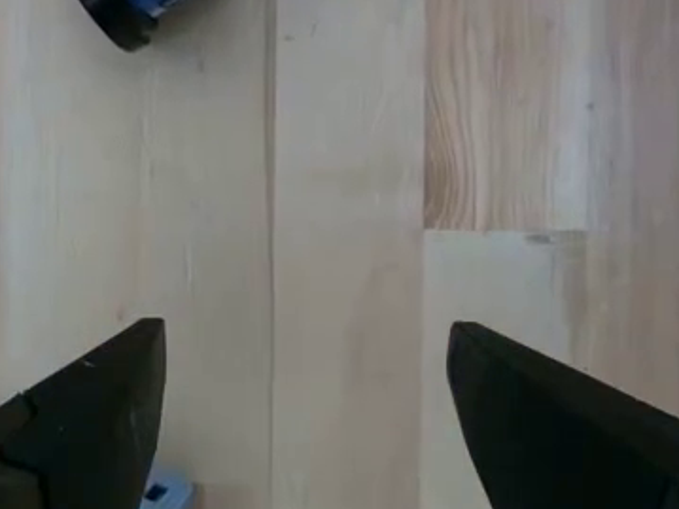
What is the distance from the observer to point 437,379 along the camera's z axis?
182 millimetres

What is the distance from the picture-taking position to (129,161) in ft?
0.613

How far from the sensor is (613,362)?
17.9cm

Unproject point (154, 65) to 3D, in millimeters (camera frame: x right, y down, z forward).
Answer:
(-58, -60, 186)

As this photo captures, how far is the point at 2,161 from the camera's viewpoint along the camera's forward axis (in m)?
0.190

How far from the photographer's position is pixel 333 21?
182 millimetres

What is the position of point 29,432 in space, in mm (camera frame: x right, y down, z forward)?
(-33, 19, 61)

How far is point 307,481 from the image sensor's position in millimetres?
185

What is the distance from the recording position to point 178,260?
0.186 meters

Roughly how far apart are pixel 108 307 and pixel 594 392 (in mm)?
149

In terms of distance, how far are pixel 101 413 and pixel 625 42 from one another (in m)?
0.168

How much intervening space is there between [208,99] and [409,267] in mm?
79

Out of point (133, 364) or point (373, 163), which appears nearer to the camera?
point (133, 364)

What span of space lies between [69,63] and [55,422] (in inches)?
6.23

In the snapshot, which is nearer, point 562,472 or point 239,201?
point 562,472

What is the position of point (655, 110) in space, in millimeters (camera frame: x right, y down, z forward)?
(83, -39, 176)

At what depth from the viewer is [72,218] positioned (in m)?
0.188

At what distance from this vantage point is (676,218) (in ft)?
0.580

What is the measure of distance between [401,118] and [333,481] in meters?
0.108

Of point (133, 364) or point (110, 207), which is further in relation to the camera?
point (110, 207)

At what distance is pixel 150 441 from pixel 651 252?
0.143m
